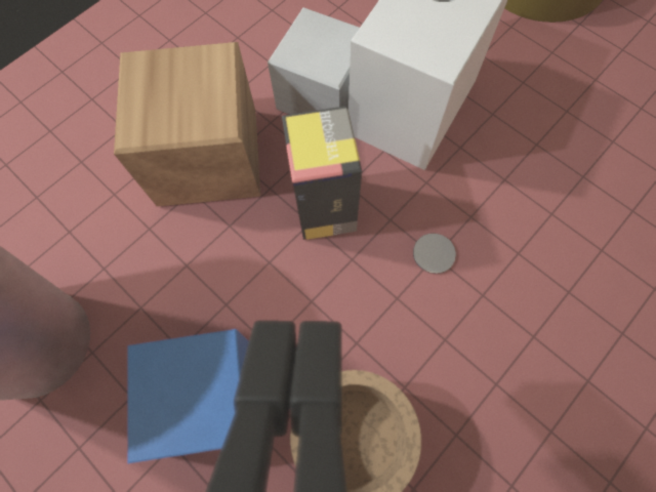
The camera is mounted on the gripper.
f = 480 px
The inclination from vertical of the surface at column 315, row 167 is 90 degrees.
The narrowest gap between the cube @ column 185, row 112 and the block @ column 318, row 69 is 0.4in.
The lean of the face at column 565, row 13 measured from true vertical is 1 degree.
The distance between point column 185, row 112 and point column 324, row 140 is 2.3in.
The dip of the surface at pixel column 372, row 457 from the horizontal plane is 0 degrees.
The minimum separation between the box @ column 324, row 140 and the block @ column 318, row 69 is 1.0in.
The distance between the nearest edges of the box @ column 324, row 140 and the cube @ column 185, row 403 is 2.1in.
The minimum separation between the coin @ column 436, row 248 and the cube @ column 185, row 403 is 3.2in.
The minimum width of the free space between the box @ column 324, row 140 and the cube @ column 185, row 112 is 0.6in.
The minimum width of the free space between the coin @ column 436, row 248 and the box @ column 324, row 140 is 1.1in.
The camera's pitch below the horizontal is 69 degrees.
